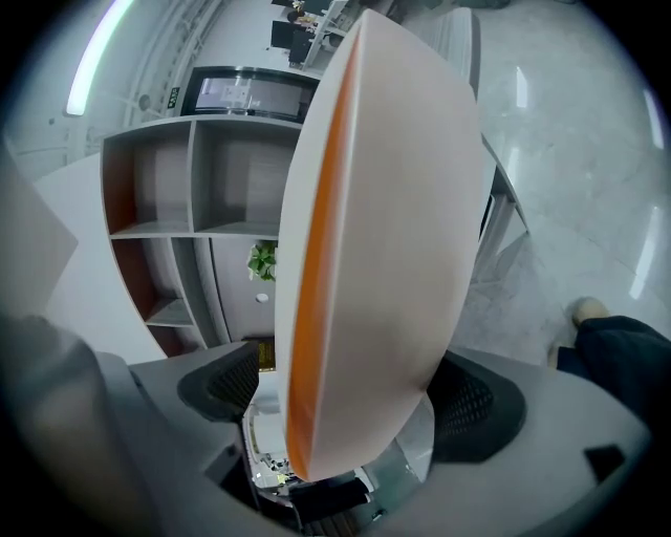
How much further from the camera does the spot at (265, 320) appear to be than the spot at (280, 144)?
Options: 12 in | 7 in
12 in

